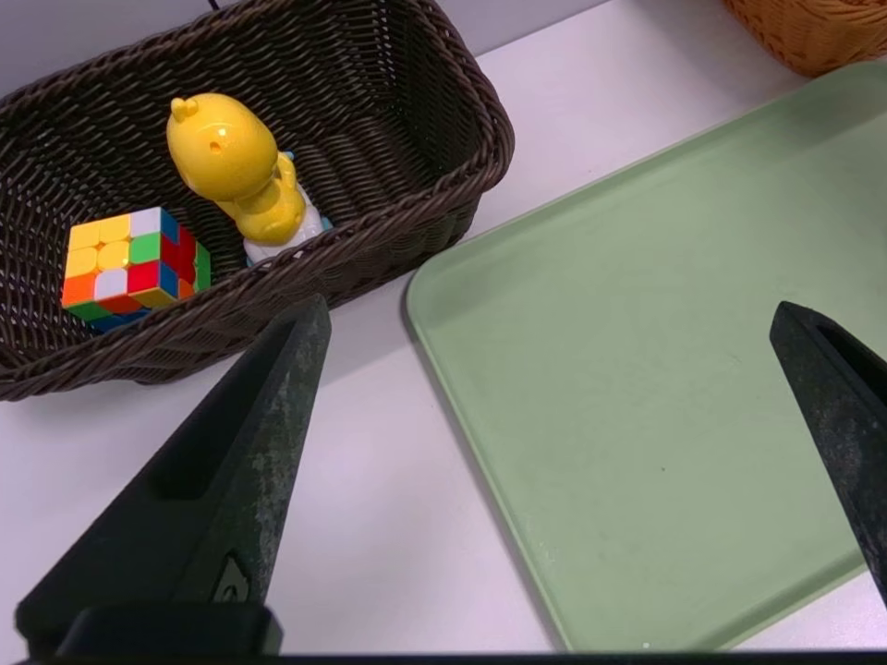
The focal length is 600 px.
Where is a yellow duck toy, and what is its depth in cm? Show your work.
Pixel: (236, 169)
Opposite edges: (208, 199), (274, 142)
Span in the image = √((274 − 208)² + (199 − 142)²) = 87 px
True span ≈ 4.6 cm
Distance = focal length × true span / span in the image = 600 × 4.6 / 87 = 31.7 cm
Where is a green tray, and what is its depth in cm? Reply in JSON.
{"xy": [593, 312], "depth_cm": 37.0}
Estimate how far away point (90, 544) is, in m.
0.067
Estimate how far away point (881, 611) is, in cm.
28.5
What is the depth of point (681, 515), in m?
0.313
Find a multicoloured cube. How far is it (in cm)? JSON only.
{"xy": [138, 261], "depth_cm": 33.1}
